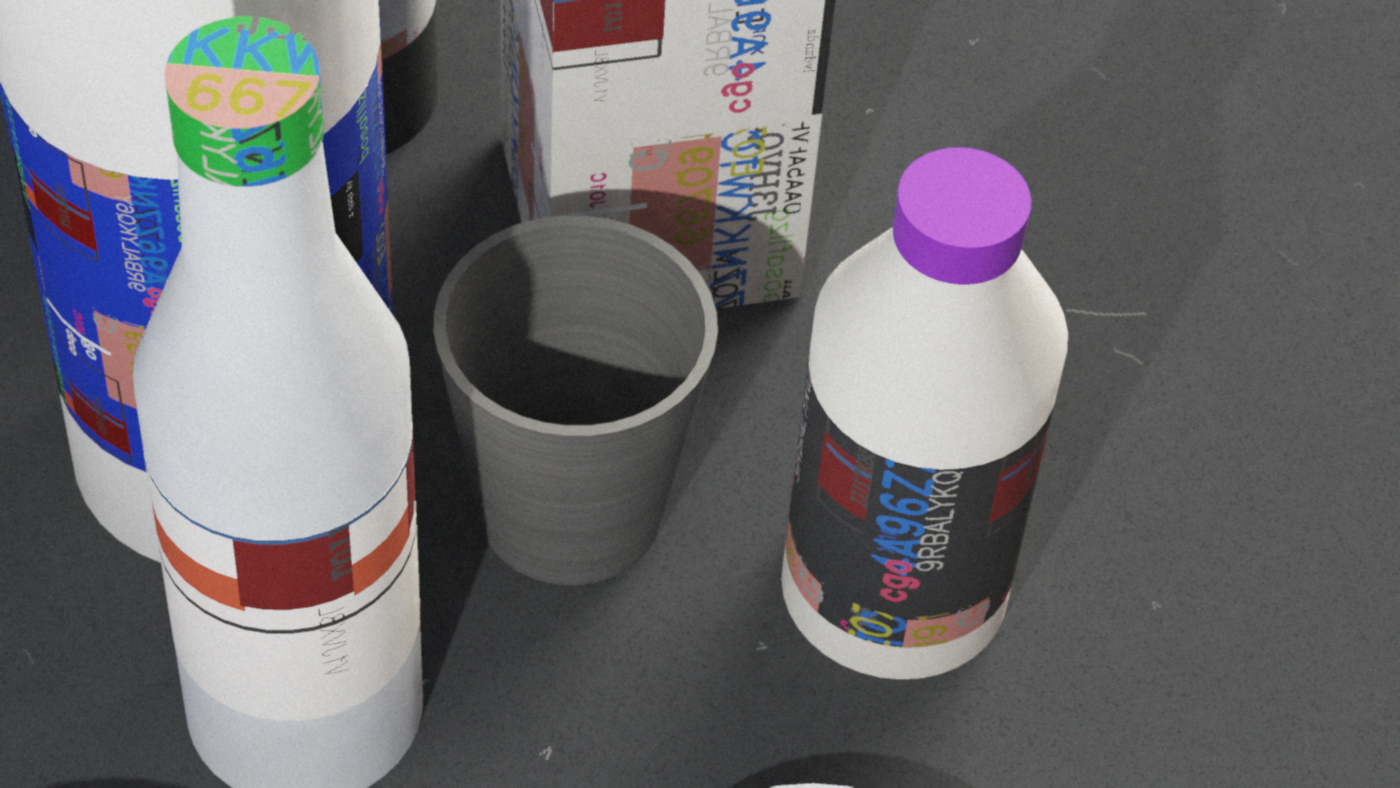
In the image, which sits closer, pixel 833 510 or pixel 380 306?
pixel 380 306

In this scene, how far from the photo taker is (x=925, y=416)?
696mm

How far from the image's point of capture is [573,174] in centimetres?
79.5

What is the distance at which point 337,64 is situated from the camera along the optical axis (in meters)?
0.67

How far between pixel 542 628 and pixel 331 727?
0.262 feet

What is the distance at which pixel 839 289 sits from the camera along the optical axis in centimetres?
70.9

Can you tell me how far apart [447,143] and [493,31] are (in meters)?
0.05

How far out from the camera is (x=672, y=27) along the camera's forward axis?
0.76 meters

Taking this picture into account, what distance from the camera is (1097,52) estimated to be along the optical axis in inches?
36.42

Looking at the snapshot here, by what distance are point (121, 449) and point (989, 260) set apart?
23.1 centimetres

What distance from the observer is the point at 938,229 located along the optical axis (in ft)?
2.20

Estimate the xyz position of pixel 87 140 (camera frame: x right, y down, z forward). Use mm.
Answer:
(-135, -56, 664)

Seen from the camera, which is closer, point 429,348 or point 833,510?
point 833,510

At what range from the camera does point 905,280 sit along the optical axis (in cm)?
68.8

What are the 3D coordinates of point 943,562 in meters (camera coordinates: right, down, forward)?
(0.060, 0.041, 0.740)

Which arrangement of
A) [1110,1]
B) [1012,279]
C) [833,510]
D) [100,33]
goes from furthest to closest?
[1110,1]
[833,510]
[1012,279]
[100,33]

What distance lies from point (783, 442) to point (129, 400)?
18.6 cm

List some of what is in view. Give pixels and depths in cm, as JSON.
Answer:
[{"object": "cup", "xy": [573, 362], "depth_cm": 80.0}]
